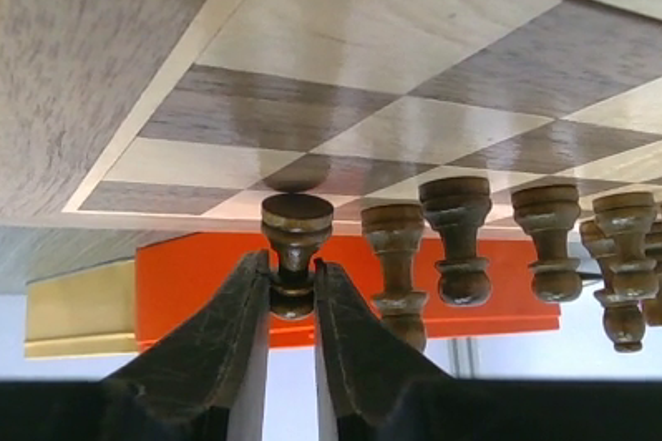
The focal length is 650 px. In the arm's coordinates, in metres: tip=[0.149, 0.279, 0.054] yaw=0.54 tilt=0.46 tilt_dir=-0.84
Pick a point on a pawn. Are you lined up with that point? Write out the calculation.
Pawn: pixel (457, 204)
Going straight down, the gripper lands at: (285, 197)
Error right in the image ≈ 0.037 m
Error up in the image ≈ 0.012 m
Image right, in the arm's axes = (cos(yaw), sin(yaw)) = (cos(0.54), sin(0.54)) = (0.858, 0.514)
Image up, in the arm's axes = (-sin(yaw), cos(yaw)) = (-0.514, 0.858)
Move = error right × image right + error up × image up = 0.037 × (0.858, 0.514) + 0.012 × (-0.514, 0.858) = (0.026, 0.029) m
Target = tip + move = (0.149, 0.279) + (0.026, 0.029) = (0.175, 0.308) m
Length of the move = √(0.026² + 0.029²) = 0.039 m
Lined up (within 0.02 m)? 0.039 ≥ 0.02, so no
